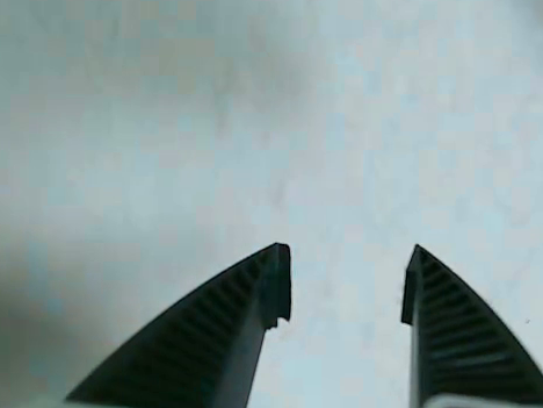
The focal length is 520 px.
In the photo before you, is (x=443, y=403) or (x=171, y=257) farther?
(x=171, y=257)

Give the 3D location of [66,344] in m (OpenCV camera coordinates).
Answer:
(-0.069, 0.048, 0.188)

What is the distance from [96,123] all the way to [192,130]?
0.03 m

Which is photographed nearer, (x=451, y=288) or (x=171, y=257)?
(x=451, y=288)

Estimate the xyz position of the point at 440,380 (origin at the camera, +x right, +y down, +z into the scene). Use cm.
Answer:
(2.8, 2.9, 8.5)

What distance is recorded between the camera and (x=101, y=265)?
18.4 cm

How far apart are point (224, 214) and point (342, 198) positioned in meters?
0.04

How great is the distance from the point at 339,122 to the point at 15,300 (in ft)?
0.41

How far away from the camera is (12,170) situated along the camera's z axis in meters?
0.18

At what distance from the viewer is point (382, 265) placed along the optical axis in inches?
7.37

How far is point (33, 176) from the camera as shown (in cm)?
17.7

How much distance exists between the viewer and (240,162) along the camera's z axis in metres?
0.18

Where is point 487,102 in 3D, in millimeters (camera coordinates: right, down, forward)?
(76, -35, 177)

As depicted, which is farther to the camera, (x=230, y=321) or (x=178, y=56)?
(x=178, y=56)

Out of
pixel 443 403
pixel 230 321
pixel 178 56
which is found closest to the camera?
pixel 443 403

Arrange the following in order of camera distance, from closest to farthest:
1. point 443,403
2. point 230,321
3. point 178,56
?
point 443,403, point 230,321, point 178,56

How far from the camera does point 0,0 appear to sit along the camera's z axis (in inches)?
6.55

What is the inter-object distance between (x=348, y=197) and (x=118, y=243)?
80mm

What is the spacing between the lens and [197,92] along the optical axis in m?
0.17

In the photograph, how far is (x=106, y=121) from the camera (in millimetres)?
175

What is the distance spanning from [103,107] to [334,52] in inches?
3.04

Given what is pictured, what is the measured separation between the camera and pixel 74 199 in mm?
179

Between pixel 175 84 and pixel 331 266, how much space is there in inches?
3.23
